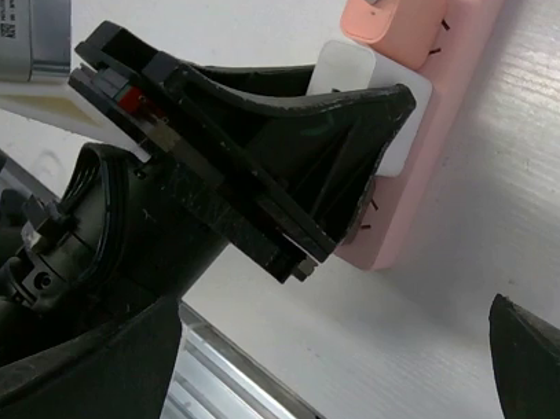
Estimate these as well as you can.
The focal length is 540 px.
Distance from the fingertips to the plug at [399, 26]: 16 cm.
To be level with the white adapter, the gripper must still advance 13 cm.
